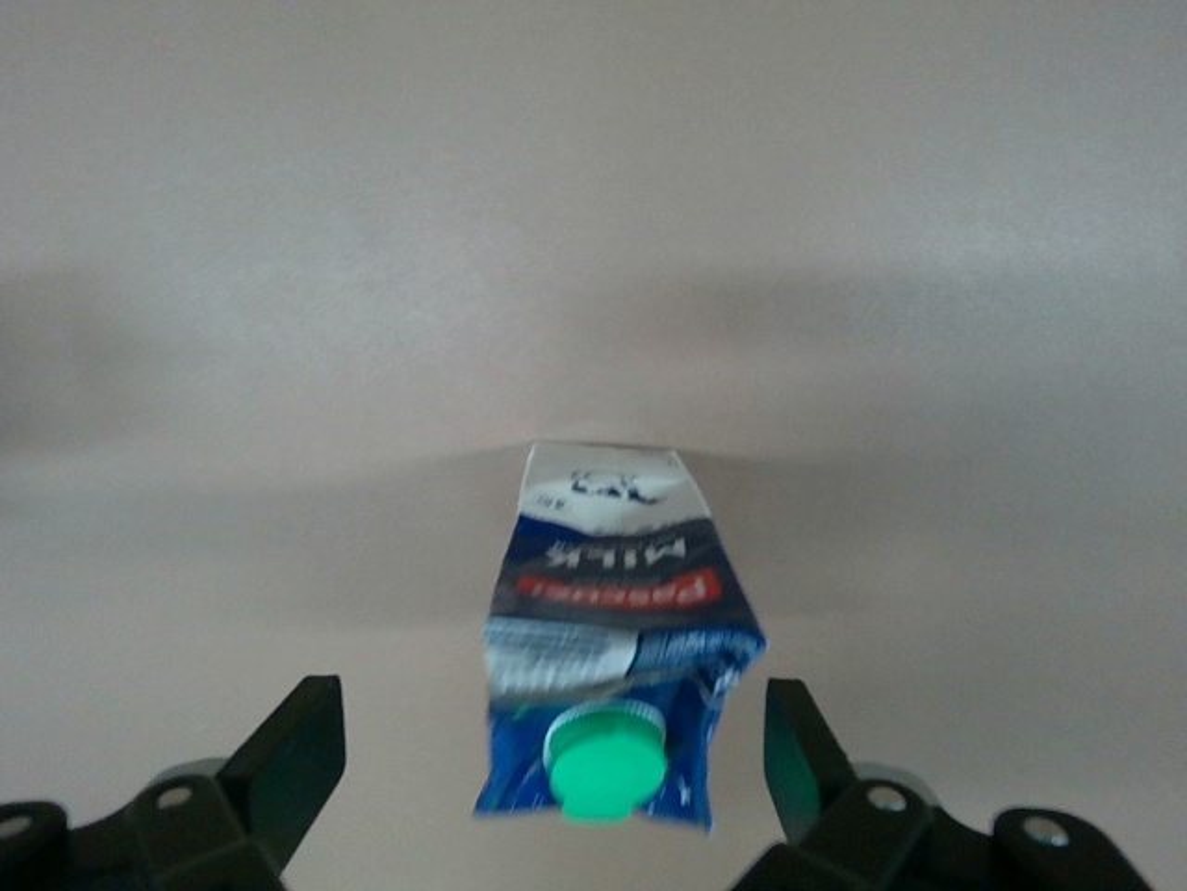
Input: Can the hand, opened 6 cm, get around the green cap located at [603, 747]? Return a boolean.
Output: true
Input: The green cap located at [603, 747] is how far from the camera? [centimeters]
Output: 17.9
